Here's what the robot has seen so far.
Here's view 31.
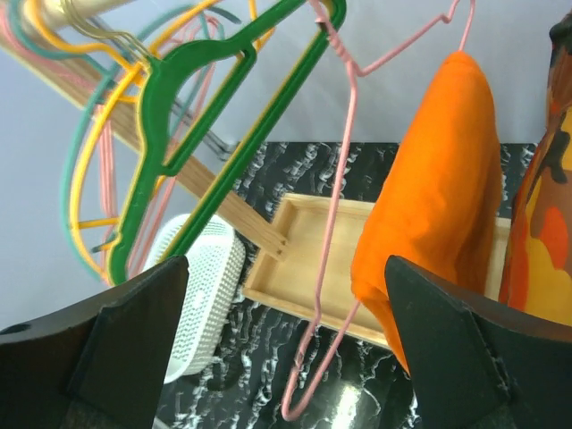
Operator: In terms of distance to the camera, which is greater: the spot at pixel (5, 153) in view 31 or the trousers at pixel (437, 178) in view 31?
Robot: The spot at pixel (5, 153) in view 31
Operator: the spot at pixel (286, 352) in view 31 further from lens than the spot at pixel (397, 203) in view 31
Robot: Yep
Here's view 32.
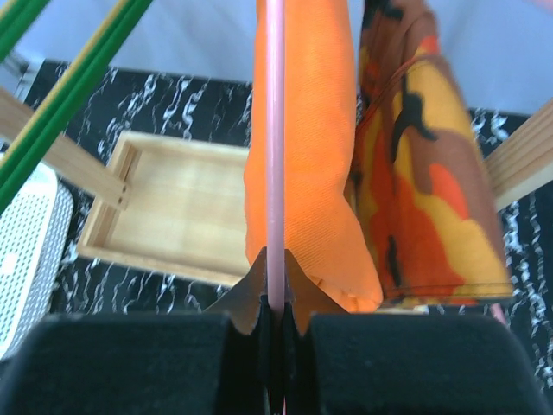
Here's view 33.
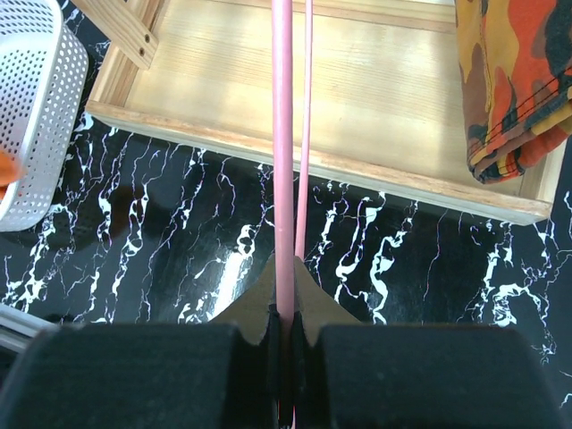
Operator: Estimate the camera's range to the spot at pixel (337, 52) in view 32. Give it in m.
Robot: 0.194 meters
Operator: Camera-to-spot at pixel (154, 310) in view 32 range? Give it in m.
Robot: 0.573 meters
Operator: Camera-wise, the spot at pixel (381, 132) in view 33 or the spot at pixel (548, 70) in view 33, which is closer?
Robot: The spot at pixel (548, 70) in view 33
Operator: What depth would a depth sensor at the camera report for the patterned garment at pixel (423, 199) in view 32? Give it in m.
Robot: 0.252 meters
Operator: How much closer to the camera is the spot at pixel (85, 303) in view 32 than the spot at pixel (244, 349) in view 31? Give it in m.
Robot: 0.109 meters
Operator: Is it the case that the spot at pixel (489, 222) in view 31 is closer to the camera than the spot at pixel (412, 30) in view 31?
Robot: Yep
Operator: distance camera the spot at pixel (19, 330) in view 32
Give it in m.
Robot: 0.514 meters
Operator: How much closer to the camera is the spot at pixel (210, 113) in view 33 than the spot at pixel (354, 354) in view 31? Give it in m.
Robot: 0.109 meters
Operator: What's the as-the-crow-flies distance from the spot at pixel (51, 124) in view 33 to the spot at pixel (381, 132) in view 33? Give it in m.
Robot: 0.437 meters
